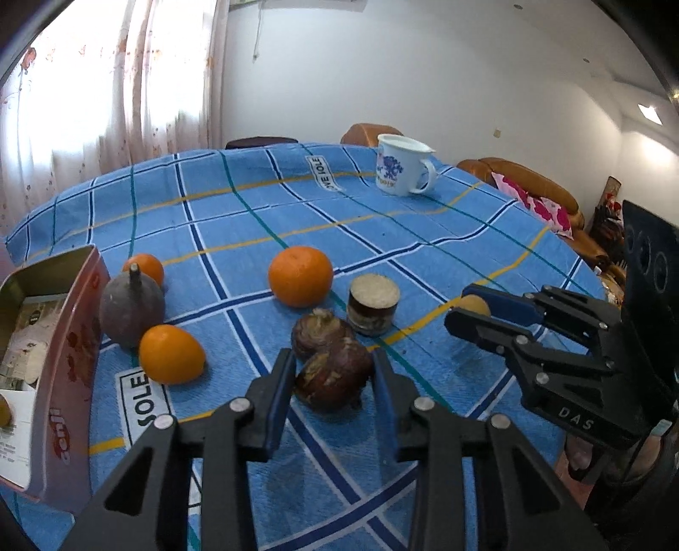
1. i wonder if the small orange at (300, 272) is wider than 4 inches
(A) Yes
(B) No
B
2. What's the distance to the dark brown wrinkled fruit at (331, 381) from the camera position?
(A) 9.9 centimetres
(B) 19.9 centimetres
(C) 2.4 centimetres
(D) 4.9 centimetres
A
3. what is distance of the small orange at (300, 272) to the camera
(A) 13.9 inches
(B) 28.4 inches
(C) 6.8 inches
C
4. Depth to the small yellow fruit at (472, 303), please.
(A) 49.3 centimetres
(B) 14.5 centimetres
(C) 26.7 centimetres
B
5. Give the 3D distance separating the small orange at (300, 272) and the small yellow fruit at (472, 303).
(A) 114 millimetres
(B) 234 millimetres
A
